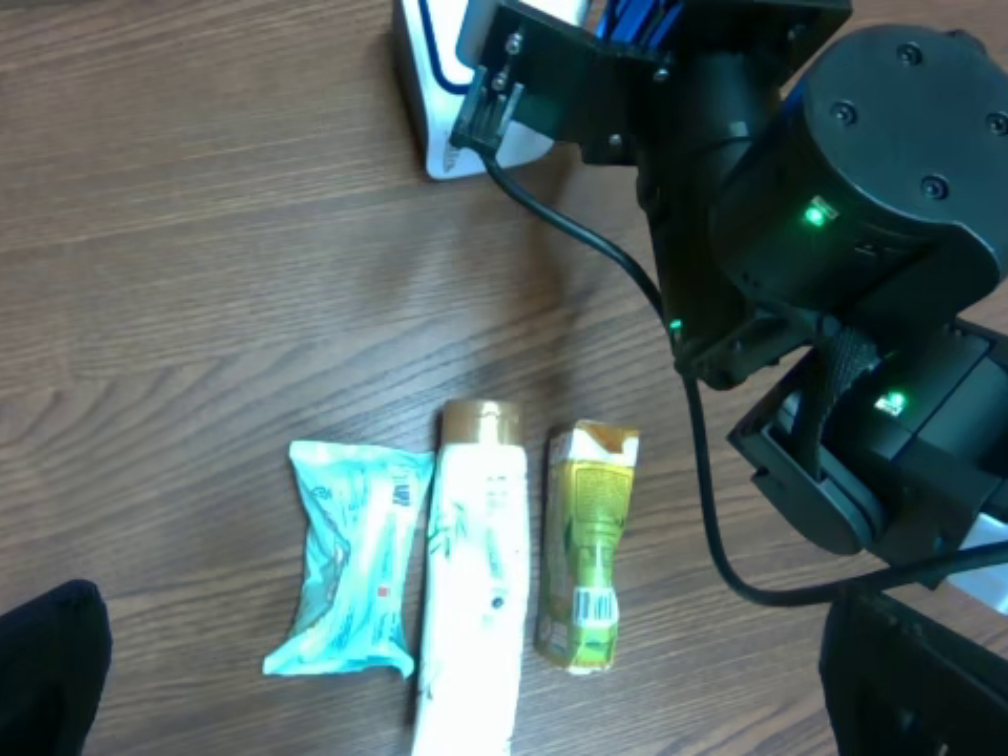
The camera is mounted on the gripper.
From the camera's view, to catch the teal packet near (360, 481) before it topples sideways into the green packet near (593, 450), put the support on its right or left side?

right

Told to pick the object farther right in the photo, which should the robot choose: the teal packet near (360, 481) or the green packet near (593, 450)?

the green packet

